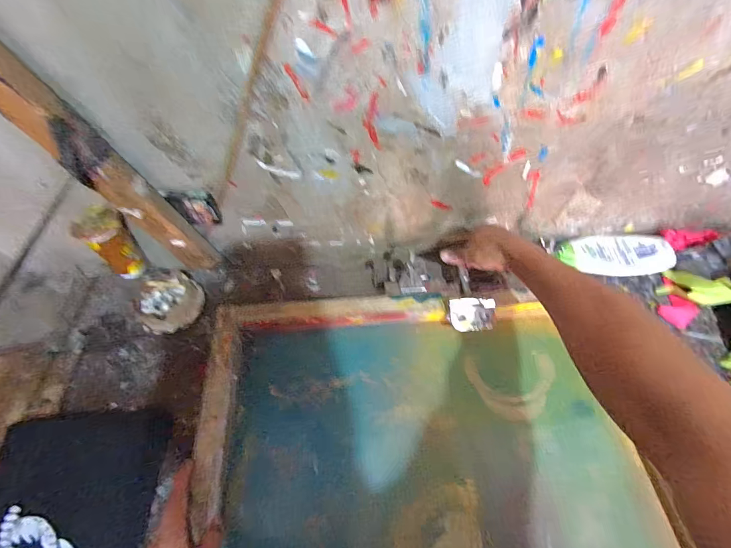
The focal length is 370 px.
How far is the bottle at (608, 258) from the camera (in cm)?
58.2
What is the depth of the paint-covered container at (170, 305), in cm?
57.2
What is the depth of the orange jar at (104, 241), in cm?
59.6
